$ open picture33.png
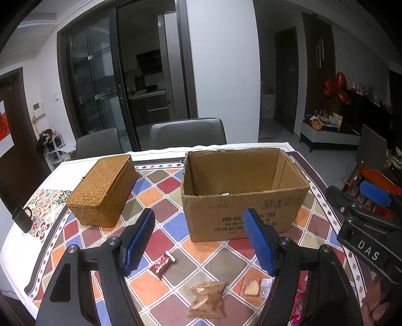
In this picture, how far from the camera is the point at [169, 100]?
Approximately 1.530 m.

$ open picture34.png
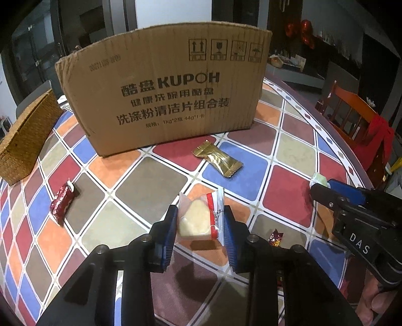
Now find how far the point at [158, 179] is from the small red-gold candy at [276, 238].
Roughly 0.140 m in a straight line.

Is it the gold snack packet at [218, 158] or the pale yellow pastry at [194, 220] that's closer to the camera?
The pale yellow pastry is nearer.

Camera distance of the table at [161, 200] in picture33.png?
The table at [161, 200] in picture33.png sits about 0.446 m away.

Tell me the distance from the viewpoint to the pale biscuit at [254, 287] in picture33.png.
Its depth is about 0.214 m.

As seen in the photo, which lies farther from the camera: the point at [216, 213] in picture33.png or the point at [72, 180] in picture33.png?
Farther: the point at [72, 180] in picture33.png

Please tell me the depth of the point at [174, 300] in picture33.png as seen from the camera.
Roughly 0.215 m.

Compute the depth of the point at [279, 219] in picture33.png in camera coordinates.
0.273 m, roughly.

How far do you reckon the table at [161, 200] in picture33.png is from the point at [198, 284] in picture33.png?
My estimate is 0.267 m.

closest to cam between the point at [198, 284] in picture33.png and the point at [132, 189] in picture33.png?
It's the point at [198, 284] in picture33.png.

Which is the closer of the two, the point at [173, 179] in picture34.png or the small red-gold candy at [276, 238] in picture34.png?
Closer: the small red-gold candy at [276, 238] in picture34.png

